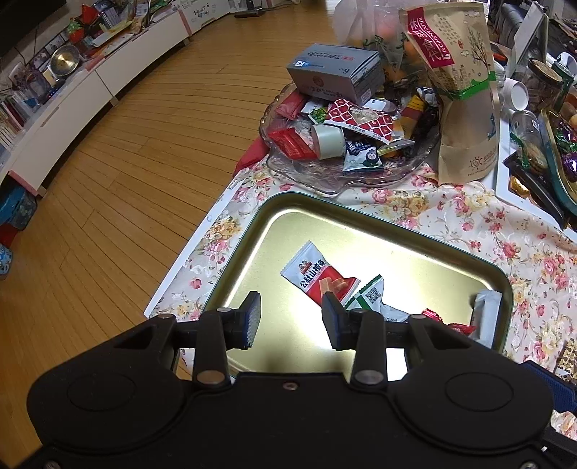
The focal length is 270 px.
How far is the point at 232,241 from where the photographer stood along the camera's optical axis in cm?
31.1

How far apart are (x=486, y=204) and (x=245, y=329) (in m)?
0.31

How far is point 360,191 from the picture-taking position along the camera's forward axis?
0.30 m

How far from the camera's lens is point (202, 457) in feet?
0.12

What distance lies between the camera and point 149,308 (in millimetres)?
310

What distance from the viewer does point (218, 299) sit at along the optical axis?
282 mm

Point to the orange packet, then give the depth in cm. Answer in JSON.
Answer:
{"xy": [319, 277], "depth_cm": 27.5}

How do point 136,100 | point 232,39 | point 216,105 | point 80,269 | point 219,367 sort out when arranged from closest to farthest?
point 219,367
point 80,269
point 216,105
point 136,100
point 232,39

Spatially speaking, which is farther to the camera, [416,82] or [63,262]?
[63,262]

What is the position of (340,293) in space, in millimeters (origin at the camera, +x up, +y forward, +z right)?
(-59, 264, 50)

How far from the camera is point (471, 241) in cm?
27.5

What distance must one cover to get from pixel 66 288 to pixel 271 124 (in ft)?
3.07

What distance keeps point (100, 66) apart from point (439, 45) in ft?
5.46

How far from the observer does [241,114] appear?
2.980 feet

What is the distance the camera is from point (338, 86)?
317mm

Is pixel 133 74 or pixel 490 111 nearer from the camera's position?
pixel 490 111

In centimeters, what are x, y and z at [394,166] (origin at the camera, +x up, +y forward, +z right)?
(8.6, 31.2, 12.9)

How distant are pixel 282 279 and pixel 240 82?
104.6 centimetres
